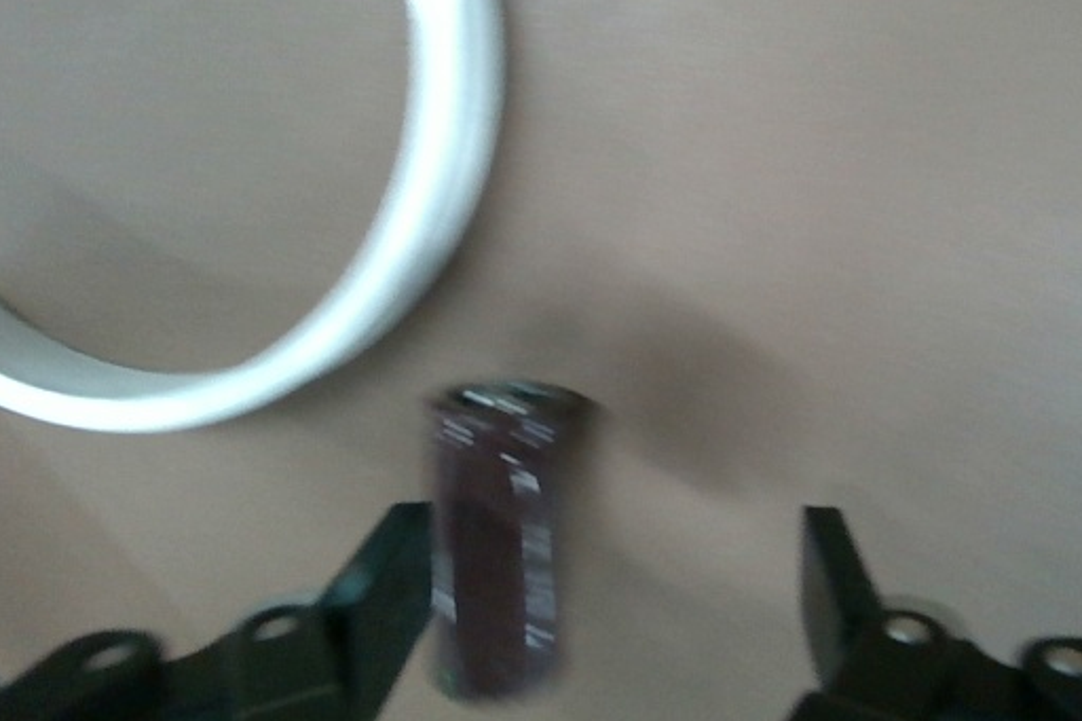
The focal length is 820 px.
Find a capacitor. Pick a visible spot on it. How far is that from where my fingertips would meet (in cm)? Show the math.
Where the fingertips would meet: at (614, 566), depth ≈ 16.4 cm
Capacitor: at (497, 555), depth ≈ 16.7 cm
Ahead = object depth - fingertip depth = 16.7 - 16.4 = 0.3 cm
Right of the fingertips ≈ -2.4 cm
Down from the fingertips ≈ -0.1 cm
Total distance = √(ahead² + right² + down²) = √(0.3² + (-2.4)² + (-0.1)²) = 2.4 cm
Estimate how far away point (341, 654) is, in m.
0.115
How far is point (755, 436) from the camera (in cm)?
18.0
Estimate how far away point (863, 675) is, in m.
0.100
